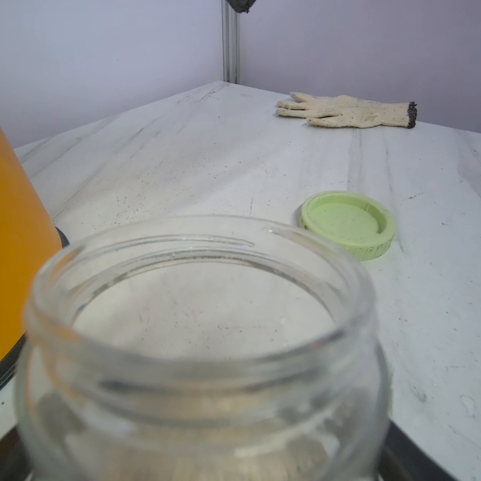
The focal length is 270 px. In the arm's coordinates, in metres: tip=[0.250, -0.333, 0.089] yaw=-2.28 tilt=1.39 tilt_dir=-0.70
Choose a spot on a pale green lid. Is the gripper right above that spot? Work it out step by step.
Pale green lid: at (343, 216)
Going straight down, the gripper lands at: (219, 459)
Offset right in the image ~ 0.127 m
Offset up in the image ~ 0.172 m
Image right, in the arm's axes = (cos(yaw), sin(yaw)) = (cos(-2.28), sin(-2.28)) = (-0.651, -0.759)
Image up, in the arm's axes = (-sin(yaw), cos(yaw)) = (0.759, -0.651)
Move = offset right * image right + offset up * image up = 0.127 * (-0.651, -0.759) + 0.172 * (0.759, -0.651) = (0.048, -0.208) m
Goal = tip + move = (0.250, -0.333) + (0.048, -0.208) = (0.298, -0.541) m
Distance to move = sqrt(0.048**2 + (-0.208)**2) = 0.213 m
Lined up (within 0.02 m)? 0.213 >= 0.02, so no
